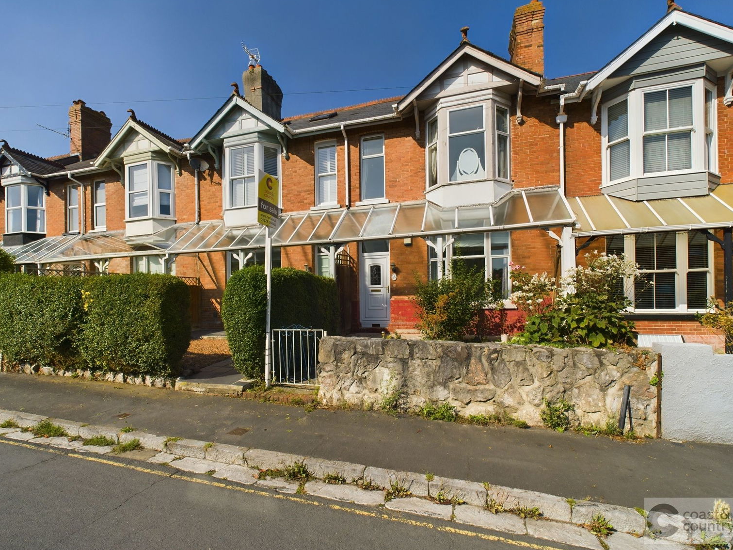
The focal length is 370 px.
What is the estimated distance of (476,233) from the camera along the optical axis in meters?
10.4

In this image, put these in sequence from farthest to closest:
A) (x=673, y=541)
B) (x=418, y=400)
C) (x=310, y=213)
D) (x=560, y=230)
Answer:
1. (x=310, y=213)
2. (x=560, y=230)
3. (x=418, y=400)
4. (x=673, y=541)

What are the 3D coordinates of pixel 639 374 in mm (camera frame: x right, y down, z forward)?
(3489, 1262, 4759)

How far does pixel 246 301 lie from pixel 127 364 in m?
2.79

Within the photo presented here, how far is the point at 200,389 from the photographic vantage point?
6.72 meters

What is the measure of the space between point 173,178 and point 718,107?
674 inches

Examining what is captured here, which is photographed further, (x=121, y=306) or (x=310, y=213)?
(x=310, y=213)

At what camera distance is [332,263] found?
401 inches

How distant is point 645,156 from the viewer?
366 inches

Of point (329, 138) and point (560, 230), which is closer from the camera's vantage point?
point (560, 230)

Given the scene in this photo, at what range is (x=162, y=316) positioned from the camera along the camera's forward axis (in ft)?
22.2

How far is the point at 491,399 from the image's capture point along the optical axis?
530 cm

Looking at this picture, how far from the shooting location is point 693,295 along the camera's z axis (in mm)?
9063

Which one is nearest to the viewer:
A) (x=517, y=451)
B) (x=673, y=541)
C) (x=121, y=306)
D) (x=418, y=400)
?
(x=673, y=541)

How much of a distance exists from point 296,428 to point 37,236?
61.4ft

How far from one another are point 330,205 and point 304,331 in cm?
645

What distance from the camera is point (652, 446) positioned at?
15.0ft

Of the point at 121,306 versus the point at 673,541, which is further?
the point at 121,306

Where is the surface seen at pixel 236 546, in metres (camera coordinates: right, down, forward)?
(-1.05, 2.19, 3.03)

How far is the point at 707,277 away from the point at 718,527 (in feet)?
26.3

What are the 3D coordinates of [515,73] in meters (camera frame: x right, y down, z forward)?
(4.01, -5.43, 9.87)

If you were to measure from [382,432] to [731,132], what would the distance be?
11182mm

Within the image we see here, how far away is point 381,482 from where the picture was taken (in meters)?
3.93
